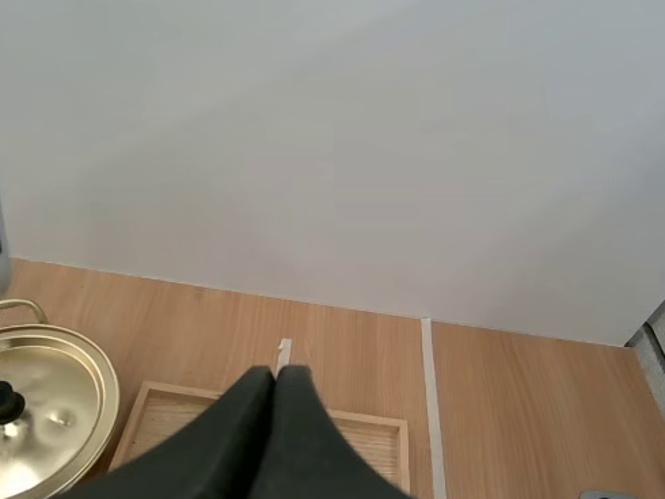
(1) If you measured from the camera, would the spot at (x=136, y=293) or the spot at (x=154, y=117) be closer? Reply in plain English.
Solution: The spot at (x=154, y=117) is closer to the camera.
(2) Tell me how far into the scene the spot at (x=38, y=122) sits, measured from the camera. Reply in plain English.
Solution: Maybe 48.6 centimeters.
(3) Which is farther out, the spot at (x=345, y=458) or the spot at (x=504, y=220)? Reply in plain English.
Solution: The spot at (x=504, y=220), I'd say.
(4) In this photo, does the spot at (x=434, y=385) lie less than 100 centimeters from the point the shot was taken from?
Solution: Yep.
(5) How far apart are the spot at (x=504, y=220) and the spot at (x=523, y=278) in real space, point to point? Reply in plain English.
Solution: Straight line: 9.2 centimeters.
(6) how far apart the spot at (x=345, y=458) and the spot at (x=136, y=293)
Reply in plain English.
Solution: They're about 58.3 centimeters apart.
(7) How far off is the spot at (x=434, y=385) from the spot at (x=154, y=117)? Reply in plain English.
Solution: Around 39.7 centimeters, point to point.
